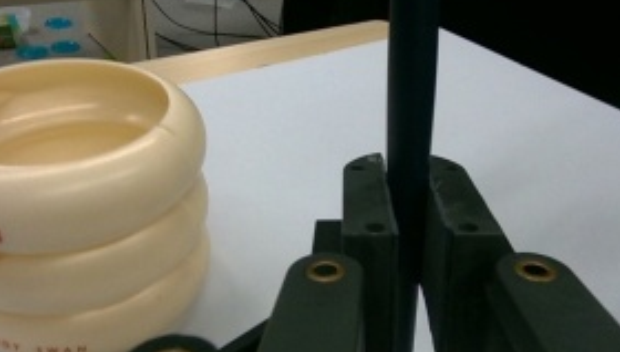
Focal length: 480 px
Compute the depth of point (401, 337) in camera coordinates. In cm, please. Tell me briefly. In this image, the depth of point (401, 337) is roughly 11.3 centimeters.
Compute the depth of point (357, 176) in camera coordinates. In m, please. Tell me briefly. Looking through the camera, point (357, 176) is about 0.102 meters away.
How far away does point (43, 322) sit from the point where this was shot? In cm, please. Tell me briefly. The distance from the camera to point (43, 322) is 19.0 centimeters.
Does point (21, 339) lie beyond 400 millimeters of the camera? no
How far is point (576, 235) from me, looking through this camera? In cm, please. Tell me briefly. The camera is separated from point (576, 235) by 30.5 centimeters.
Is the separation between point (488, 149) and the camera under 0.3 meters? no
